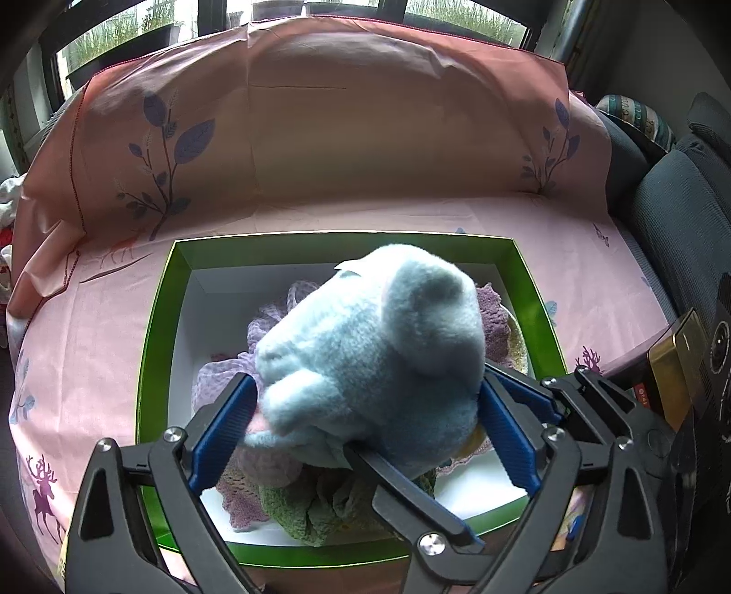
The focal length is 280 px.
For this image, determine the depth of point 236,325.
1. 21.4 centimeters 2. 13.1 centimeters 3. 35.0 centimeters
1.
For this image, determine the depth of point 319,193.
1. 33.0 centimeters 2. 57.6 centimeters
1.
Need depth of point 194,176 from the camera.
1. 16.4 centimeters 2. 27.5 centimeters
2.
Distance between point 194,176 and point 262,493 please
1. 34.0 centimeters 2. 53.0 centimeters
1.
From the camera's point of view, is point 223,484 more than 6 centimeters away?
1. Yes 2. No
1.
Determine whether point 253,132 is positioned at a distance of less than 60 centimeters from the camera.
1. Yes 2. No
1.
